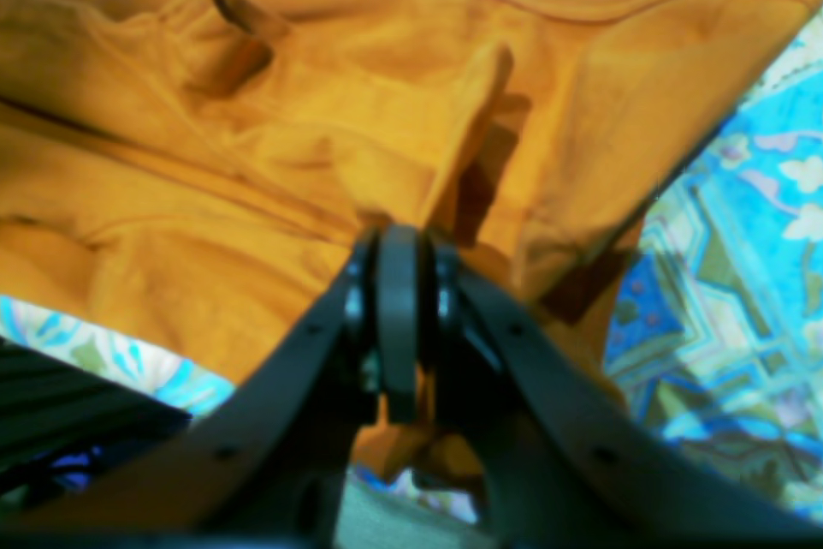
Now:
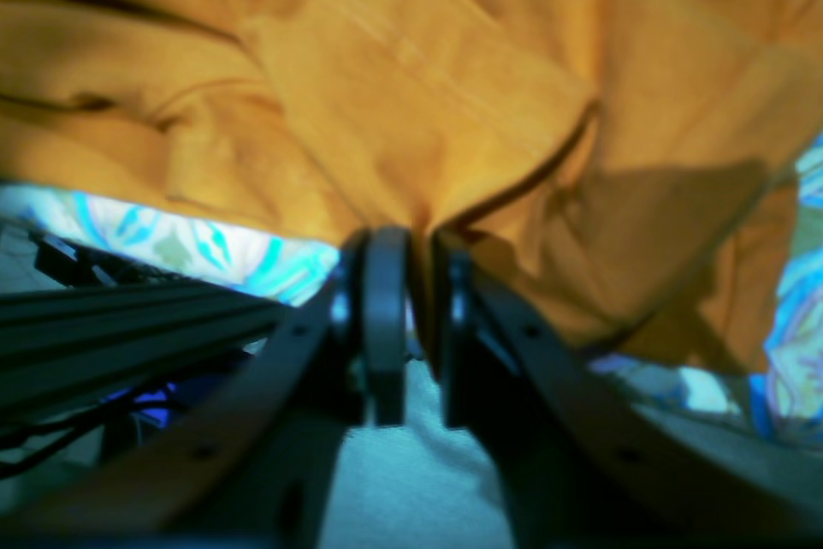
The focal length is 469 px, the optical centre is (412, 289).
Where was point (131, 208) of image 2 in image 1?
[53, 313]
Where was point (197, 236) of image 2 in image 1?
[114, 347]
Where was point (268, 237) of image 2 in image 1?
[179, 358]
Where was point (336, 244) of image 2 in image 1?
[235, 380]
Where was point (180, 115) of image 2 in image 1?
[108, 242]
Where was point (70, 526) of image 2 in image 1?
on the gripper
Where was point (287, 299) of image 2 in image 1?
[195, 411]
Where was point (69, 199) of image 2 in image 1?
out of view
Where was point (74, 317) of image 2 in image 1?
[1, 381]
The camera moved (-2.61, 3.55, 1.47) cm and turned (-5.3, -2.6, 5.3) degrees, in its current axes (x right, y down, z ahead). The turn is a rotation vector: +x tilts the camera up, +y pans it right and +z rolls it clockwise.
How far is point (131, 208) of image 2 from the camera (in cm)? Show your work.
Same point in image 1: (53, 313)
Lens distortion: small
With the camera's turn undone = (53, 313) rotated by (5.3, 2.6, -5.3) degrees = (88, 300)
Parallax in y = 300 - 208 = 92 px
Pixels from centre = 300 - 289 = 11 px
Depth = (focal length · move down - pixels from centre · move ahead) / parallax = (469 · 3.55 - 11 · 1.47) / 92 = (1664.95 - 16.17) / 92 = 1648.78 / 92 = 17.9 cm
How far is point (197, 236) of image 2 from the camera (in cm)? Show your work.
Same point in image 1: (114, 347)
Lens distortion: small
With the camera's turn undone = (114, 347) rotated by (5.3, 2.6, -5.3) degrees = (150, 328)
Parallax in y = 328 - 236 = 92 px
Pixels from centre = 328 - 289 = 39 px
Depth = (focal length · move down - pixels from centre · move ahead) / parallax = (469 · 3.55 - 39 · 1.47) / 92 = (1664.95 - 57.33) / 92 = 1607.62 / 92 = 17.5 cm
